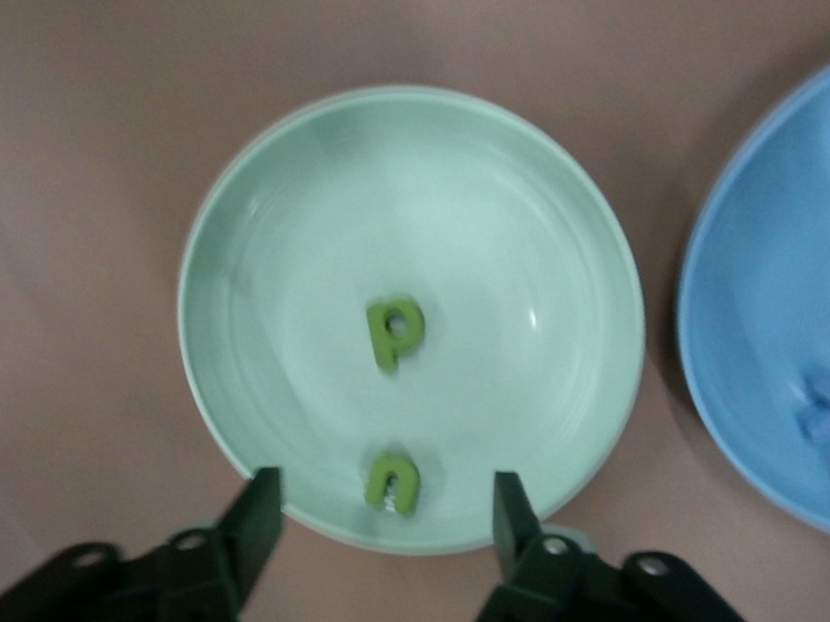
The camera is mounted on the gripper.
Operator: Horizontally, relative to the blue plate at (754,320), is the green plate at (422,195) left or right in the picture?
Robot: left
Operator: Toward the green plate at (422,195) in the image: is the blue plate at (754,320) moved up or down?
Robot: up
